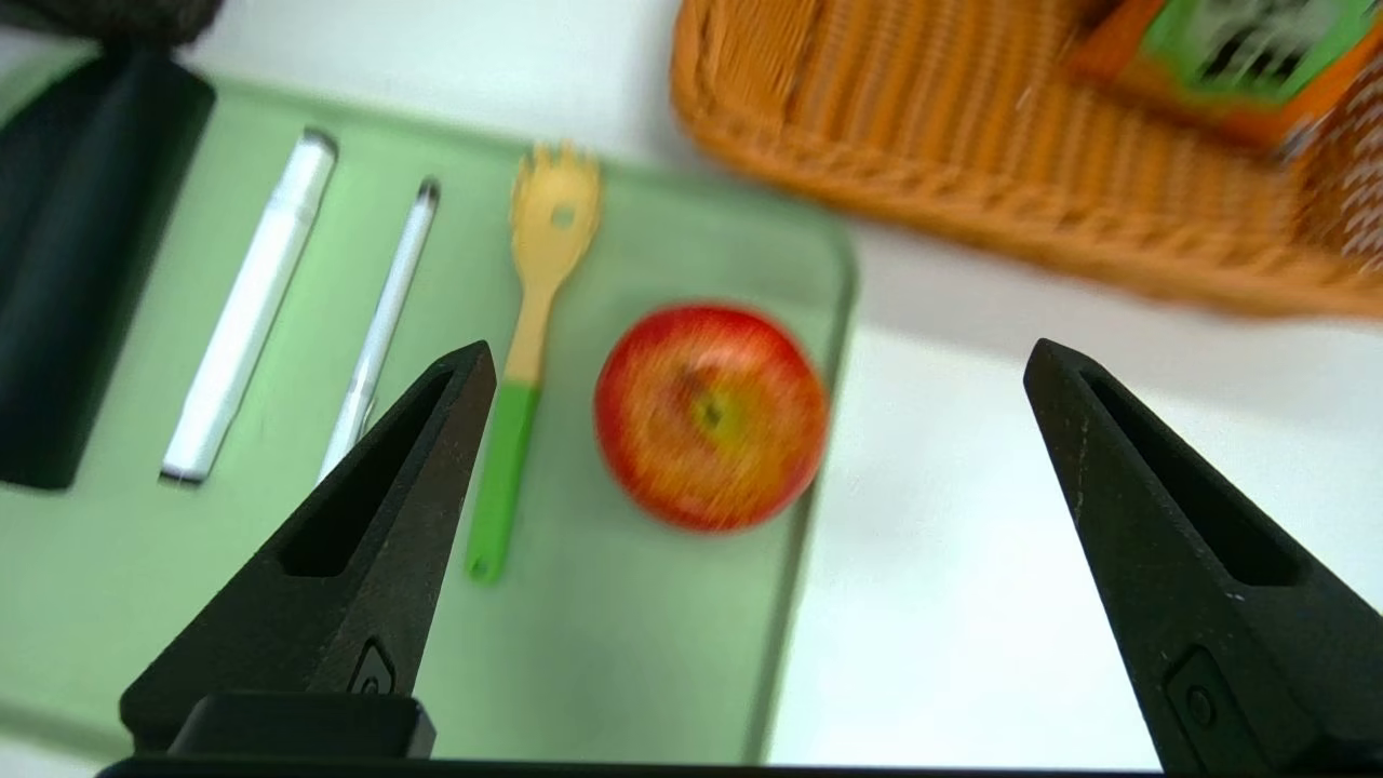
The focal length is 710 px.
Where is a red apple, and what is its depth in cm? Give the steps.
Pixel: (713, 412)
Opposite edges: (595, 418), (827, 418)
Apparent span = 827 − 595 = 232 px
Actual span ≈ 7.3 cm
Depth = focal length × actual span / apparent span = 710 × 7.3 / 232 = 22.3 cm
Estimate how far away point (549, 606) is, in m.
0.265
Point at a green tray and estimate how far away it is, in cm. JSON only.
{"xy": [602, 660], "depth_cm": 26.0}
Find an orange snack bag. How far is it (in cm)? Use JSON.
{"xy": [1240, 63], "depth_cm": 25.6}
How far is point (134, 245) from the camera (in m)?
0.293
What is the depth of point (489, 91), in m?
0.322
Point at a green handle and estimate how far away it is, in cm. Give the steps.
Pixel: (487, 547)
Opposite edges: (479, 583), (521, 383)
Apparent span = √((521 − 479)² + (583 − 383)²) = 204 px
Actual span ≈ 7.8 cm
Depth = focal length × actual span / apparent span = 710 × 7.8 / 204 = 27.1 cm
